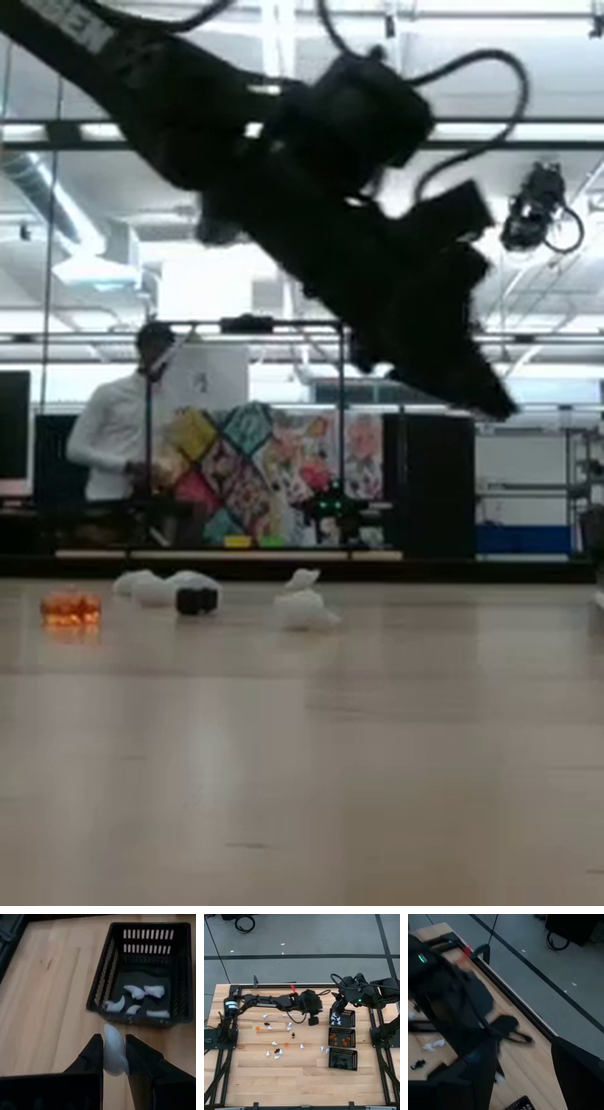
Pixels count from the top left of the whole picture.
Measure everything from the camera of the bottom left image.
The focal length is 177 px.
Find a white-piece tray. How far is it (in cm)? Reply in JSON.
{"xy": [145, 971], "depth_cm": 27.5}
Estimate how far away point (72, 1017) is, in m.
0.256
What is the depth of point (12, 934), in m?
0.344
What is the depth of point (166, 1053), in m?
0.212
